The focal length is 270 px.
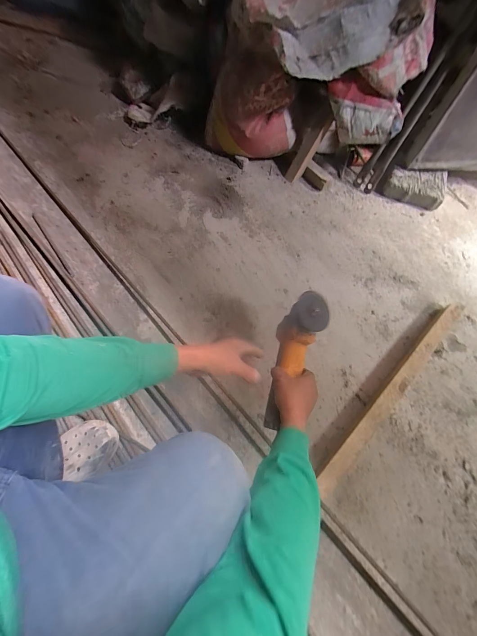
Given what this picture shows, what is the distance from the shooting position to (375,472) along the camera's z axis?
2.008 ft

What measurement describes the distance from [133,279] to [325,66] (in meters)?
0.76

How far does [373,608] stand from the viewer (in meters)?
0.51

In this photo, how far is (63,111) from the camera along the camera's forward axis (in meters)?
1.09

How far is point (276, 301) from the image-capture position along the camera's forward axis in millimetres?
776

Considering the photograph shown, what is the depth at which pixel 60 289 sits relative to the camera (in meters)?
0.74

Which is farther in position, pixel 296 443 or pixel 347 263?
pixel 347 263

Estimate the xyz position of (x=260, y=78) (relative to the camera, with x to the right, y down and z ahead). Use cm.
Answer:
(6.3, -68.9, 78.4)

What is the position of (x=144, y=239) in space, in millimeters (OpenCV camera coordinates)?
(-287, -242, 834)

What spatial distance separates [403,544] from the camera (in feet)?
1.83

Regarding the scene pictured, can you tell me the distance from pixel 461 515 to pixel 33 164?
158.6cm

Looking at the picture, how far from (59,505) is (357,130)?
1.09 m

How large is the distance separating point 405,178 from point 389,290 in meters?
0.44

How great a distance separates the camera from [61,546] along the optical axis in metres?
0.28

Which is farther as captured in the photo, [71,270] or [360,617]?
[71,270]

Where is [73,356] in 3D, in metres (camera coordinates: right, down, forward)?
(-0.190, 0.045, 0.313)

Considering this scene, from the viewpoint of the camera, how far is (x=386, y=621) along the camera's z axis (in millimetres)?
506

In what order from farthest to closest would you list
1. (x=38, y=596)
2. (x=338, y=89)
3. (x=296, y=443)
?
(x=338, y=89)
(x=296, y=443)
(x=38, y=596)

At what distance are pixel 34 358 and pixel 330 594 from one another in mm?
665

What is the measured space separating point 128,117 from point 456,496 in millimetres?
1525

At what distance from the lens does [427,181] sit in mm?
933

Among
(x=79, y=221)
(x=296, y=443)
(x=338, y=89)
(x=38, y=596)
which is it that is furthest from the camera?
(x=79, y=221)

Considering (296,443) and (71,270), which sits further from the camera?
(71,270)
